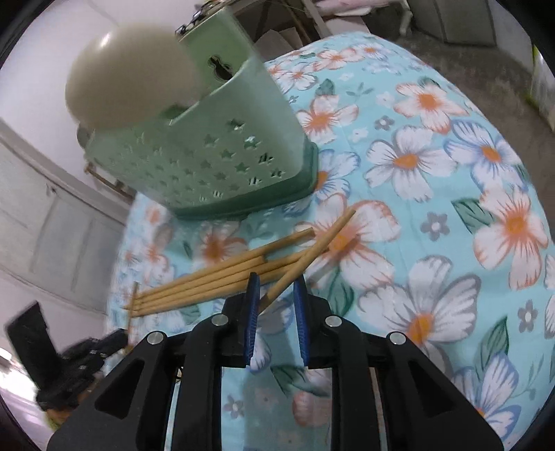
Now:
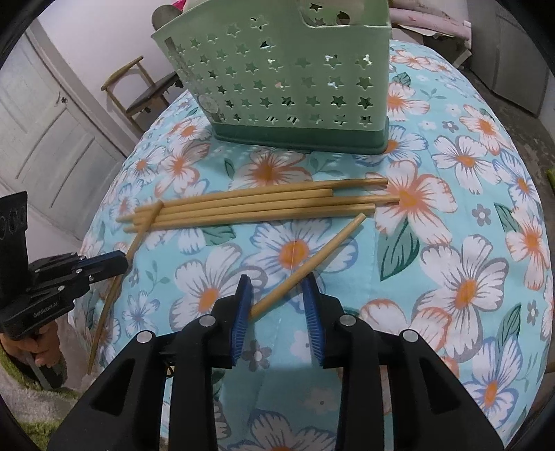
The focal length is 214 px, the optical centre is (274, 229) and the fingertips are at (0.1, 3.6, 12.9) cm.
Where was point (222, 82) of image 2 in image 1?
[149, 181]
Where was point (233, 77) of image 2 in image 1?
[154, 177]
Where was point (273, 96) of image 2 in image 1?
[191, 182]
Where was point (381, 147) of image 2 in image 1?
[308, 186]
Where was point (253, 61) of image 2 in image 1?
[157, 163]
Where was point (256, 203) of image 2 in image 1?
[209, 282]
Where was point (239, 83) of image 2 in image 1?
[161, 180]
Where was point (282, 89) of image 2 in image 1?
[192, 176]
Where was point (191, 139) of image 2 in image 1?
[158, 224]
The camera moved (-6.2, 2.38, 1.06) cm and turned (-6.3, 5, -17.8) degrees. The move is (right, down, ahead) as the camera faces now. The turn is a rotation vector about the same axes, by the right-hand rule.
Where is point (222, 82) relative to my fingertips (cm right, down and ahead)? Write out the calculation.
Same point in image 1: (149, 181)
Lens distortion: too large to triangulate
Depth by eye ≈ 13.7 cm
Right of the camera ≈ -4.2 cm
Down from the camera ≈ -11.7 cm
Offset = (right, down, depth) − fingertips = (-4.2, -11.7, 13.7) − (0.1, 3.6, 12.9) = (-4.3, -15.3, 0.8) cm
Between the fingers? no
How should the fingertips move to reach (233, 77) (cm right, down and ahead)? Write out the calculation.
Same point in image 1: (154, 177)
Lens distortion: too large to triangulate
Depth by eye ≈ 12.9 cm
Right of the camera ≈ -3.1 cm
Down from the camera ≈ -11.4 cm
Offset = (right, down, depth) − fingertips = (-3.1, -11.4, 12.9) − (0.1, 3.6, 12.9) = (-3.2, -15.0, 0.0) cm
Between the fingers? no
